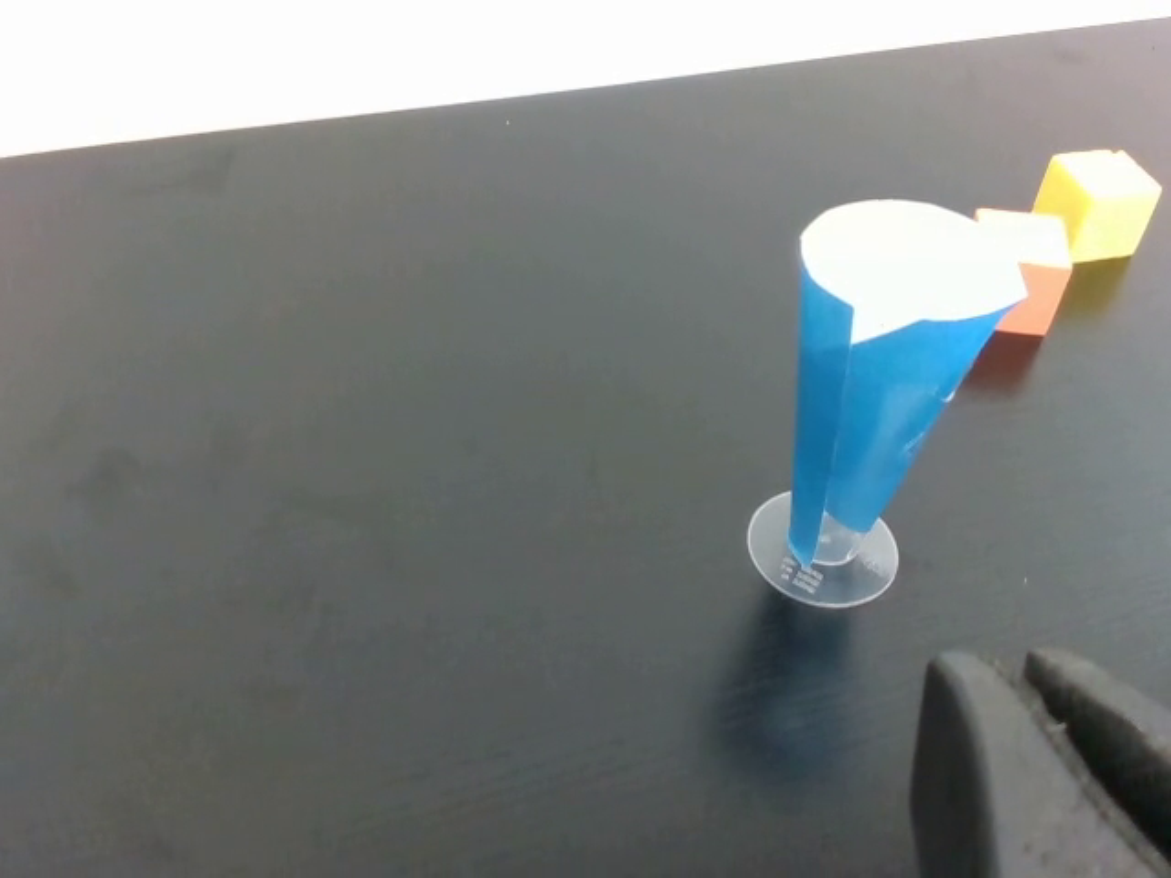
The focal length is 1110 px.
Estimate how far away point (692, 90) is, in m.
0.629
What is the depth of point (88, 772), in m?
0.320
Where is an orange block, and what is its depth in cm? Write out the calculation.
Position in the image: (1034, 236)
Endpoints: (1018, 212), (1042, 335)
Size in the image = √((1042 - 1018)² + (335 - 212)²) = 125 px
Physical size ≈ 5.2 cm
Depth = focal length × physical size / size in the image = 1110 × 5.2 / 125 = 46.2 cm
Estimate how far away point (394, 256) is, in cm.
50.6
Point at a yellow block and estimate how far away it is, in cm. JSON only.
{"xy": [1100, 191], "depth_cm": 49.3}
